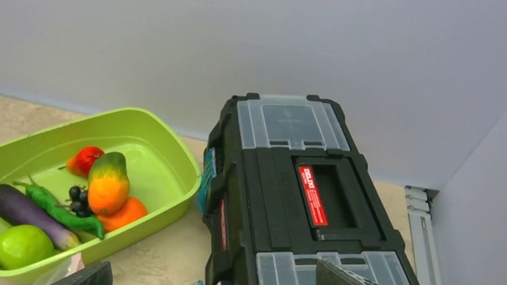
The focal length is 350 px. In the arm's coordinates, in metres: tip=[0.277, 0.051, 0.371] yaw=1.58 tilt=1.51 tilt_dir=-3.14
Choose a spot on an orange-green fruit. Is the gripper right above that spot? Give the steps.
Orange-green fruit: at (107, 177)
Going straight down, the gripper lands: below the image
Gap right in the image ≈ -0.148 m
Gap up in the image ≈ 0.290 m
Image right, in the arm's axes = (cos(yaw), sin(yaw)) = (cos(1.58), sin(1.58)) = (-0.009, 1.000)
Image up, in the arm's axes = (-sin(yaw), cos(yaw)) = (-1.000, -0.009)
Move = gap right × image right + gap up × image up = -0.148 × (-0.009, 1.000) + 0.290 × (-1.000, -0.009) = (-0.289, -0.151) m
Goal = tip + move = (0.277, 0.051) + (-0.289, -0.151) = (-0.012, -0.100) m
Distance to move = √((-0.289)² + (-0.151)²) = 0.326 m
Lined up (within 0.02 m)? 0.326 ≥ 0.02, so no
